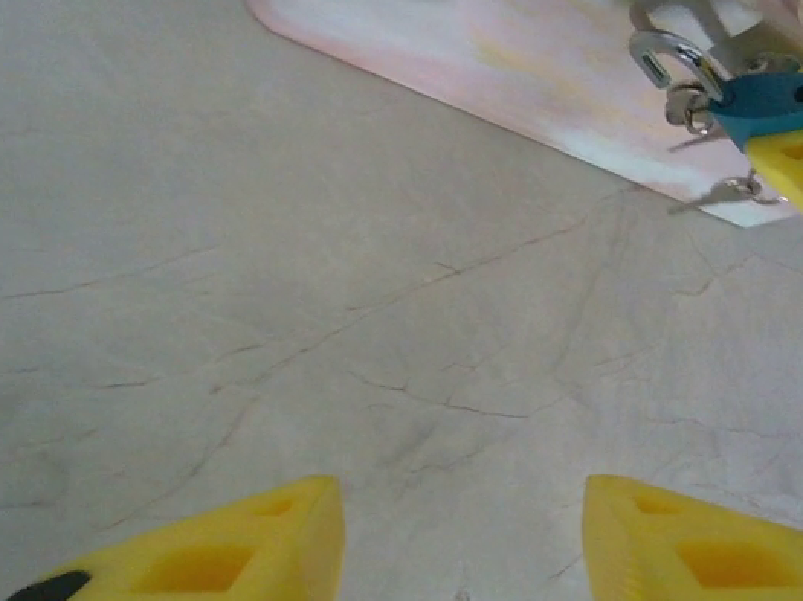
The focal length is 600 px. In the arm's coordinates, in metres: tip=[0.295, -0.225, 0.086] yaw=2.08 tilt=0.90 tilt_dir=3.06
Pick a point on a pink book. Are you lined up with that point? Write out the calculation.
Pink book: pixel (483, 35)
Spot straight below the gripper: (302, 481)
Offset right in the picture ≈ 0.025 m
Offset up in the picture ≈ 0.110 m
Picture right, in the arm's axes = (cos(yaw), sin(yaw)) = (cos(2.08), sin(2.08)) = (-0.487, 0.873)
Picture up, in the arm's axes = (-sin(yaw), cos(yaw)) = (-0.873, -0.487)
Move = offset right × picture right + offset up × picture up = 0.025 × (-0.487, 0.873) + 0.110 × (-0.873, -0.487) = (-0.108, -0.032) m
Target = tip + move = (0.295, -0.225) + (-0.108, -0.032) = (0.187, -0.257) m
Distance to move = √((-0.108)² + (-0.032)²) = 0.113 m
Lined up (within 0.02 m)? 0.113 ≥ 0.02, so no
